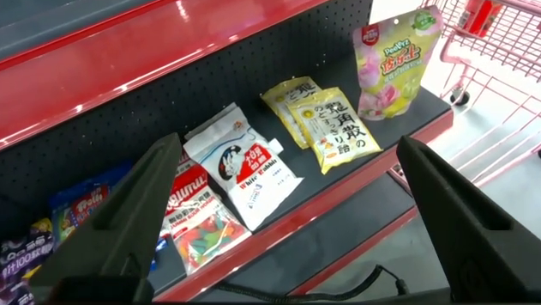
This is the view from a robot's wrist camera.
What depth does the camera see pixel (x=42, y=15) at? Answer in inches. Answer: It's roughly 6.9 inches from the lens.
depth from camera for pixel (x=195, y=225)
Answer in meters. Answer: About 0.496 meters.
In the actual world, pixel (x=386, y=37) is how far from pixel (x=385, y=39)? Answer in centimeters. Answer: Approximately 0.5 centimeters.
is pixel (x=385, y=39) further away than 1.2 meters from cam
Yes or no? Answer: No
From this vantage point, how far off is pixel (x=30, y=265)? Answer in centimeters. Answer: That's 50.1 centimeters.
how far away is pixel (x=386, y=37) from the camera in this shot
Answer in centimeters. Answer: The depth is 51.2 centimeters.
